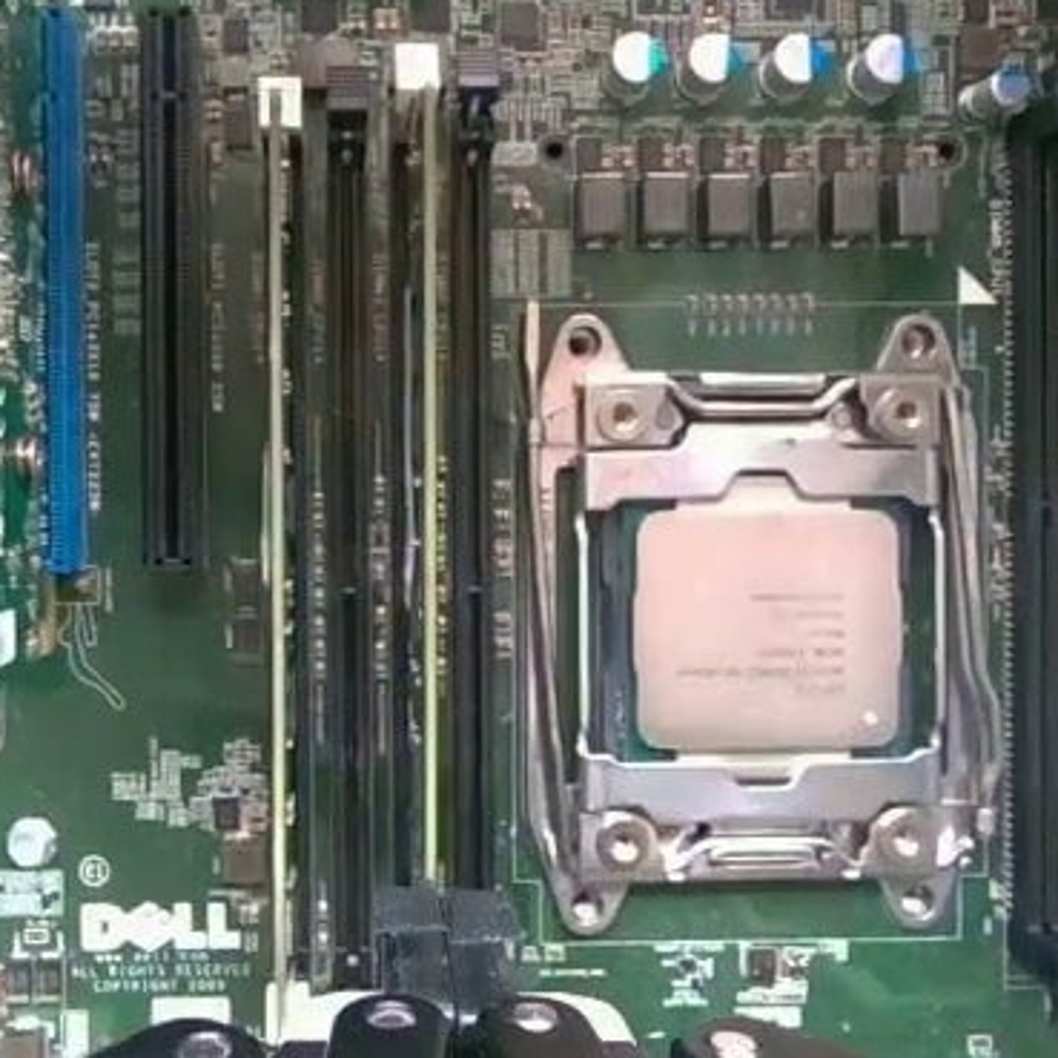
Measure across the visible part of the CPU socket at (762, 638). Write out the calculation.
Physical size ≈ 8.2 cm
Opposite edges: (762, 377), (762, 878)
Size in pixels = 878 - 377 = 501 px
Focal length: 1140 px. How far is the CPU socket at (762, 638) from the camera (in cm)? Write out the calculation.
Depth = focal length * physical size / size in pixels = 1140 * 8.2 / 501 = 18.7 cm
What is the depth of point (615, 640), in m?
0.19
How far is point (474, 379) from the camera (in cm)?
18.7
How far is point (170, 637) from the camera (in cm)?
19.0
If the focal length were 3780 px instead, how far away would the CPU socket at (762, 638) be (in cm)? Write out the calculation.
Depth = focal length * physical size / size in pixels = 3780 * 8.2 / 501 = 61.9 cm
